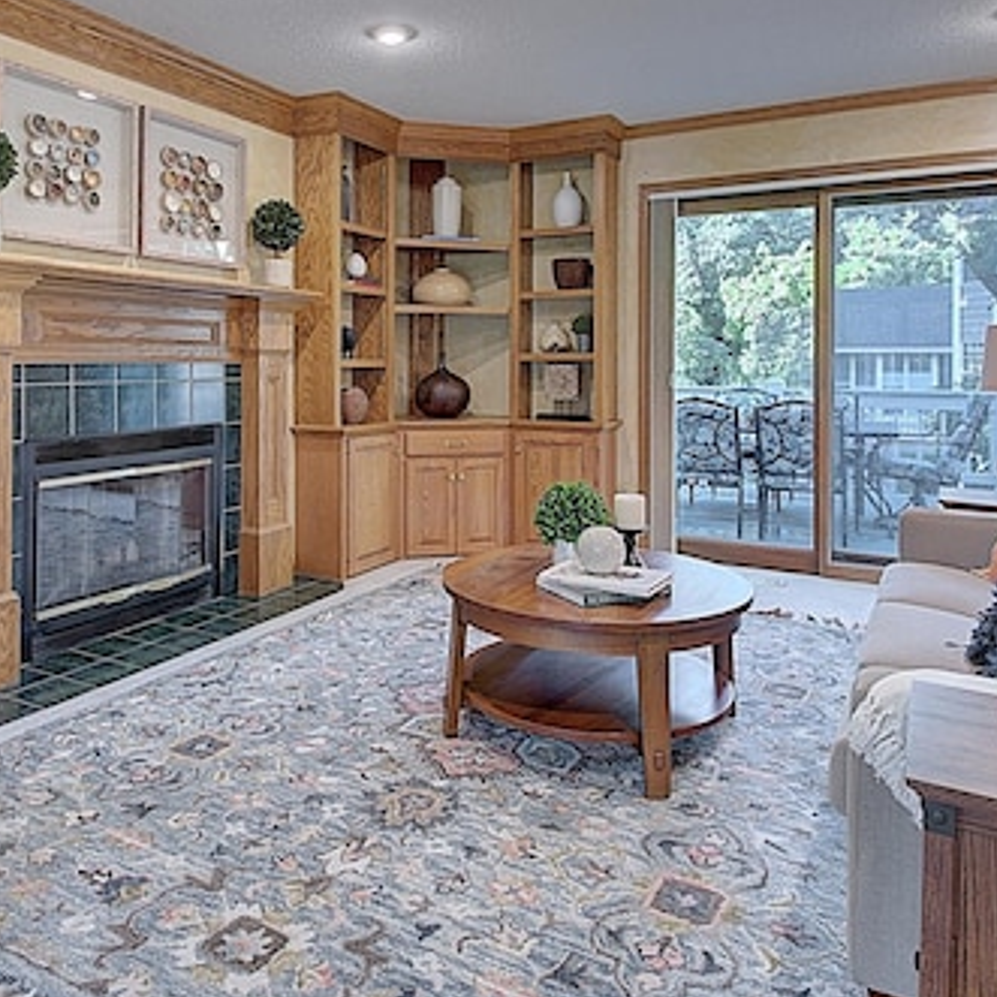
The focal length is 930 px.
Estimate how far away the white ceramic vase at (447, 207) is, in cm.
558.6
